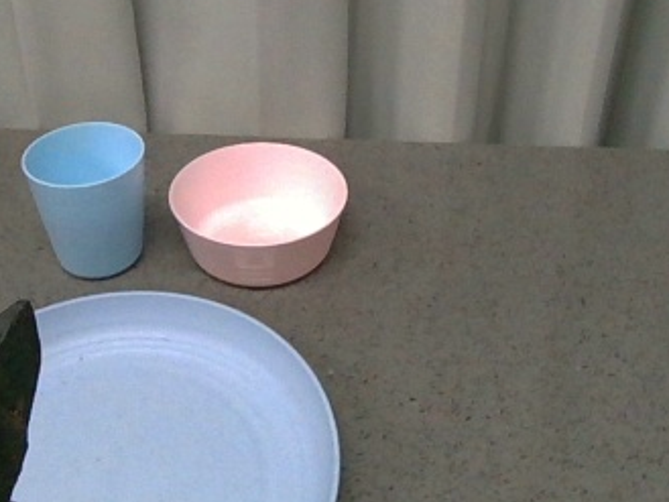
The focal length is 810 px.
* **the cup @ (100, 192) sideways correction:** left: 12.4 centimetres
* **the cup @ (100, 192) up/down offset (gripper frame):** down: 20.4 centimetres
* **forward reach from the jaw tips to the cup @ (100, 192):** 33.4 centimetres
